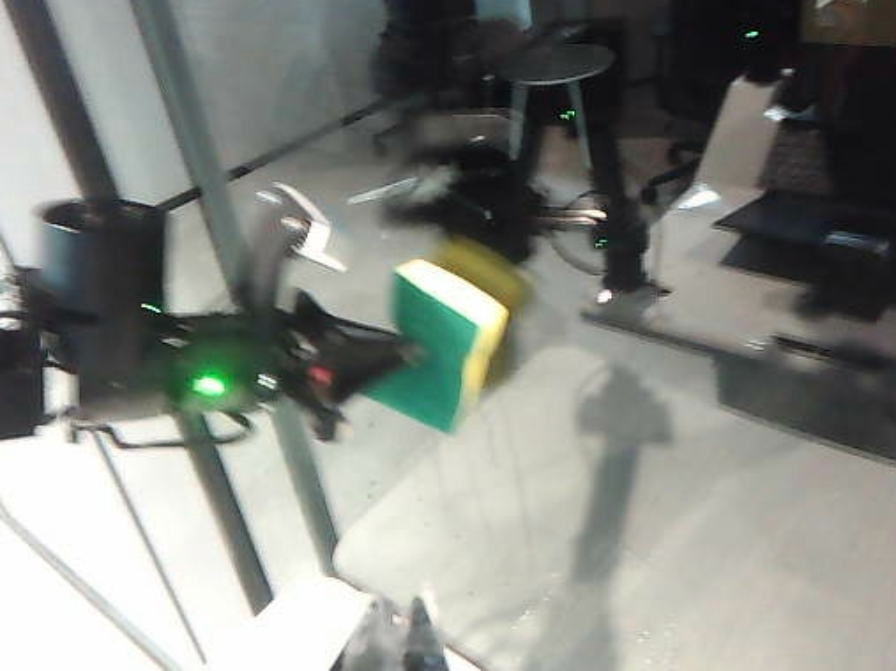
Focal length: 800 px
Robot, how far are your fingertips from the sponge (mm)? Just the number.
408
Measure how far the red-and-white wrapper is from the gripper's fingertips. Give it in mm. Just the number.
not visible
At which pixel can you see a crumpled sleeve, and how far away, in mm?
not in frame
